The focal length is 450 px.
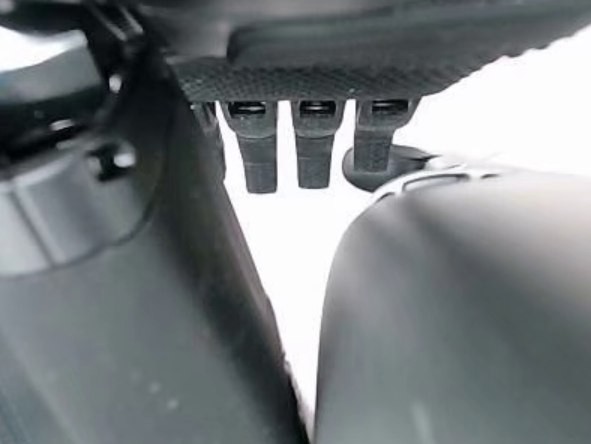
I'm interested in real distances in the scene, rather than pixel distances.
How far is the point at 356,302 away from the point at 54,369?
0.216 ft

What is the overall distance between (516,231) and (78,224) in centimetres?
9.5

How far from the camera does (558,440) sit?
72mm

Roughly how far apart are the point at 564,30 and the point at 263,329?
65 millimetres

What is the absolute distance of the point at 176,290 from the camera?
63 millimetres

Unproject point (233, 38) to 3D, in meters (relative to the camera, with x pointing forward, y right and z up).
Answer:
(0.064, -0.009, 0.026)

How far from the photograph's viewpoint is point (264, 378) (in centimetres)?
8.1

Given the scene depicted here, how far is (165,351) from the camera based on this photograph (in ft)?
0.213

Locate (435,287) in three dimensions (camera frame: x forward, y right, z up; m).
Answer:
(0.102, 0.031, -0.014)

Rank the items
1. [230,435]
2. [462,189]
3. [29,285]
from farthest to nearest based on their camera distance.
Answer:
[462,189] > [230,435] > [29,285]

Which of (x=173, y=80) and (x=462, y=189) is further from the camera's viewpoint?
(x=462, y=189)

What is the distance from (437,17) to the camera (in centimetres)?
6.3

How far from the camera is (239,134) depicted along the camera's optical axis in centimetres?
13.3

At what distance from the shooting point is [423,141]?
1.957ft

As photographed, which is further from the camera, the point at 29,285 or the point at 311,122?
the point at 311,122

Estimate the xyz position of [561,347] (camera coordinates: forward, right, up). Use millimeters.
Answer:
(86, 49, -23)

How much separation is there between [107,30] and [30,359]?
47 millimetres

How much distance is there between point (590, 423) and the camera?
0.073 m

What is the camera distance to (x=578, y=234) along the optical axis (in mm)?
110

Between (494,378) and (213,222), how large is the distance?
2.35 inches

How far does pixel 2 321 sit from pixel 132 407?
0.023 metres

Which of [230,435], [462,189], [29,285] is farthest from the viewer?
[462,189]

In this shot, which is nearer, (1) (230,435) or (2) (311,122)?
(1) (230,435)
